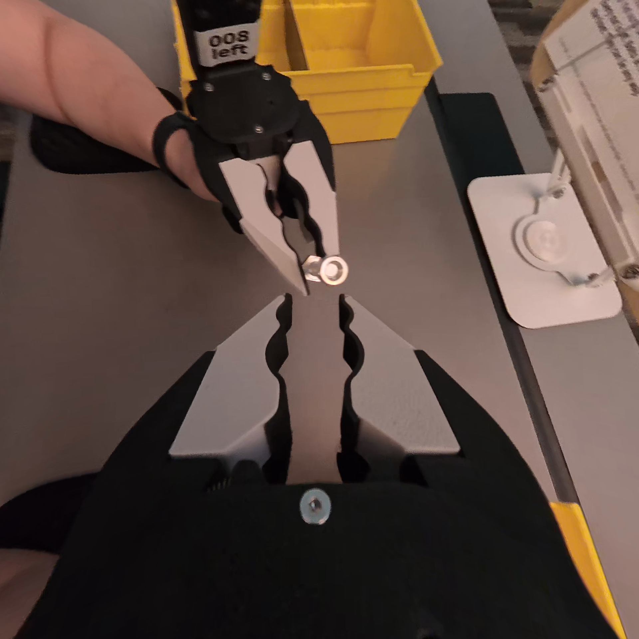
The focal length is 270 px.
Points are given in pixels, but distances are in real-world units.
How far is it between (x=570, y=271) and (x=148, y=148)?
1.748ft

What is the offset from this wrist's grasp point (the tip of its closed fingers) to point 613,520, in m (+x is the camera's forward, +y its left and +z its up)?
(0.136, -0.319, -0.230)

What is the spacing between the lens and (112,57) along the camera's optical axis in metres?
0.284

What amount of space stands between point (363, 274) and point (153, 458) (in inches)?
12.00

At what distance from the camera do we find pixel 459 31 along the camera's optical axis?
0.474 m

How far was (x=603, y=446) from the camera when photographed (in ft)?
1.014

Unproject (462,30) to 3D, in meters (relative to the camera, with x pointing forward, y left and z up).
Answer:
(0.476, -0.254, 0.514)

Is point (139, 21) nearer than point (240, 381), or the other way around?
point (240, 381)

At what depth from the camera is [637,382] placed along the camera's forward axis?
334 mm

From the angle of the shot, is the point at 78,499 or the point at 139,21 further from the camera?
the point at 139,21

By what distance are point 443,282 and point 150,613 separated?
14.52 inches

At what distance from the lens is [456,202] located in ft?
1.245

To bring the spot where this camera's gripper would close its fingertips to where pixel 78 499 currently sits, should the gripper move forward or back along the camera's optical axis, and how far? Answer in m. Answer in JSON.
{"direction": "forward", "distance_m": 0.083}

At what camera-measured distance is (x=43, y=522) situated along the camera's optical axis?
0.229 meters

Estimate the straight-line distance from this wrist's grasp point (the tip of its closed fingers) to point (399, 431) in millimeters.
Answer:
98

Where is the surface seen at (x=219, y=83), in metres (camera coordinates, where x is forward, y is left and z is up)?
(0.180, 0.067, 0.158)

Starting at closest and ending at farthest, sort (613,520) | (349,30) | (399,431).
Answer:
(399,431) < (613,520) < (349,30)

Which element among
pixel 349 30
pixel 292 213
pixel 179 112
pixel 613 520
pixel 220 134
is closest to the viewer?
pixel 220 134

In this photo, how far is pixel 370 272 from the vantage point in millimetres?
339

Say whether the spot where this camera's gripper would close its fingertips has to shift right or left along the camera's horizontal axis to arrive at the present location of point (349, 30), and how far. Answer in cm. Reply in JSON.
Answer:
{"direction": "right", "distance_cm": 4.8}

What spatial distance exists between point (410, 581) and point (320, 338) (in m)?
0.272

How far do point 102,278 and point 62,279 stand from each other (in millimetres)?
41

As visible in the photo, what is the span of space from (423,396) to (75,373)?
35.0 cm

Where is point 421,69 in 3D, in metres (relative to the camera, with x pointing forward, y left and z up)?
(0.325, -0.123, 0.303)

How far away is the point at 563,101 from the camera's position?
0.239m

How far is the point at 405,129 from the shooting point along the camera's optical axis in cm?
40.5

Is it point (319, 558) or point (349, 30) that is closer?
point (319, 558)
